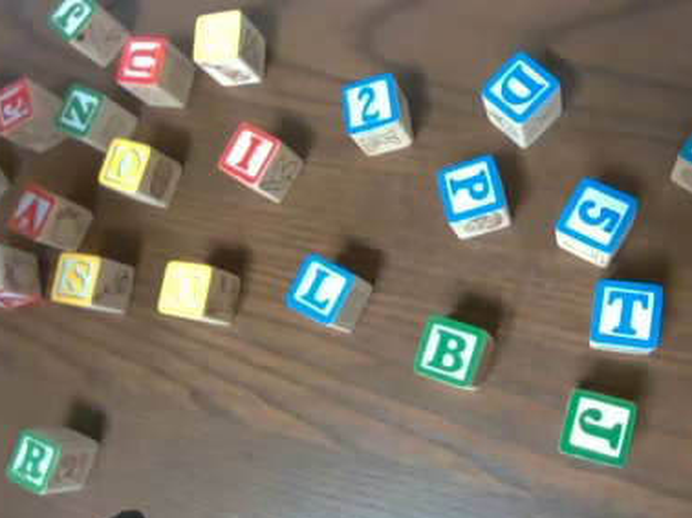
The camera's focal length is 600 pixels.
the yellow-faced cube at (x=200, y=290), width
40 mm
